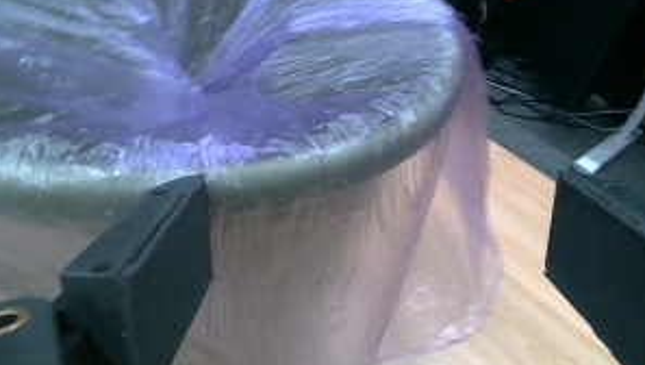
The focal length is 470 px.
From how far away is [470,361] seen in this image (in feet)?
0.987

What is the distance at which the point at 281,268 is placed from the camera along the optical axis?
0.436ft

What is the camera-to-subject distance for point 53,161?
9.8 centimetres

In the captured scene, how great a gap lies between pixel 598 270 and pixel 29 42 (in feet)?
0.595

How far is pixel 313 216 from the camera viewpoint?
12.6cm

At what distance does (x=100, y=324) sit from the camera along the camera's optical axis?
0.063 m

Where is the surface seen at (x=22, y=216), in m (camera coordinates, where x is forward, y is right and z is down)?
(0.098, -0.061, 0.007)

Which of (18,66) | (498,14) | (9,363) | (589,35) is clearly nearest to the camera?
(9,363)

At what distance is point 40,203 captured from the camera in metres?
0.096

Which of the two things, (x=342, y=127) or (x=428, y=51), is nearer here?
(x=342, y=127)

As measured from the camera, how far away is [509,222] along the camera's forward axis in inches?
15.75

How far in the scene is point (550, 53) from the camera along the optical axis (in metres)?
1.754

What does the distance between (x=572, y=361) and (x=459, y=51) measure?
247 mm

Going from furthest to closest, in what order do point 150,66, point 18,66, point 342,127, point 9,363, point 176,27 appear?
point 176,27 > point 150,66 > point 18,66 > point 342,127 > point 9,363

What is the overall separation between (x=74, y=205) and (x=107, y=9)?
0.132 m

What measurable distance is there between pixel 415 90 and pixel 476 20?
188.0 cm

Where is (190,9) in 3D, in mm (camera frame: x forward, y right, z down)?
(245, -69, -90)

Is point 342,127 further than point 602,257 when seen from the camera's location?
Yes

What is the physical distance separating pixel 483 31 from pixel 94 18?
1.960m

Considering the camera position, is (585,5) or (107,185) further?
(585,5)

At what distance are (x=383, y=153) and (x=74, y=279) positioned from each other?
83mm

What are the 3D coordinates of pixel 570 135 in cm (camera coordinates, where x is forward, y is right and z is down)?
(176.9, 95.1, -18.0)

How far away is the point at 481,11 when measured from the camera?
180.4 cm
